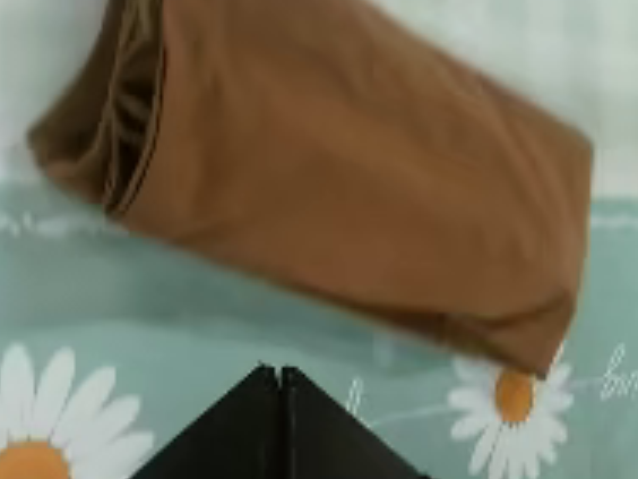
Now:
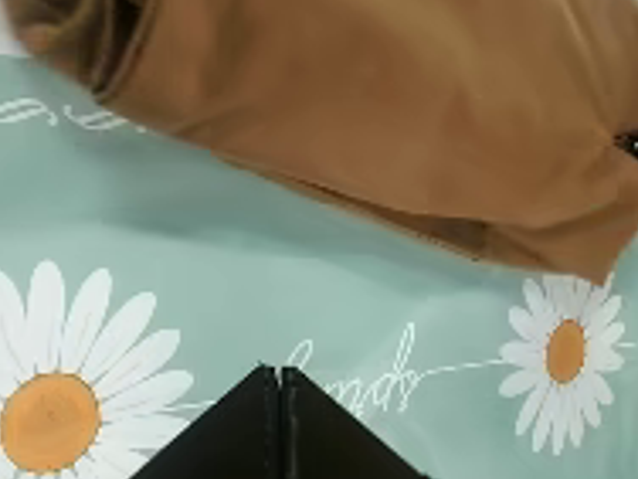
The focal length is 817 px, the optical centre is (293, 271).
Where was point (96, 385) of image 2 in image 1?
[65, 450]
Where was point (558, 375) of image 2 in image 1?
[507, 417]
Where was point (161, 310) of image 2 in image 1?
[123, 384]
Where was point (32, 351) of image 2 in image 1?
[5, 423]
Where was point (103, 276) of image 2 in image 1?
[66, 354]
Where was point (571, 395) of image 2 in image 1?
[523, 435]
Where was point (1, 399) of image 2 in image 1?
out of view
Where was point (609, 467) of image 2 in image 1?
out of view
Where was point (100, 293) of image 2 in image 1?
[64, 369]
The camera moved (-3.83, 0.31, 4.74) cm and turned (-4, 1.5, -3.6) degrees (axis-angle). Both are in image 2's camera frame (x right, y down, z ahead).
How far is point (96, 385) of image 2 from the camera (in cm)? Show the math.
In image 1: (65, 450)
Lens distortion: small
With the camera's turn undone = (65, 450) rotated by (4, -1.5, 3.6) degrees = (36, 377)
Shift in x = 36 - 96 = -60 px
Pixels from centre = 36 - 293 = -257 px
Depth = (focal length * move right - pixels from centre * move ahead) / shift = (817 * (-3.83) - (-257) * 4.74) / (-60) = (-3129.11 - (-1218.18)) / (-60) = -1910.93 / (-60) = 31.8 cm
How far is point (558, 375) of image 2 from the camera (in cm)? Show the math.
In image 1: (507, 417)
Lens distortion: small
With the camera's turn undone = (507, 417) rotated by (4, -1.5, 3.6) degrees = (475, 370)
Shift in x = 475 - 558 = -83 px
Pixels from centre = 475 - 293 = 182 px
Depth = (focal length * move right - pixels from centre * move ahead) / shift = (817 * (-3.83) - 182 * 4.74) / (-83) = (-3129.11 - 862.68) / (-83) = -3991.79 / (-83) = 48.1 cm
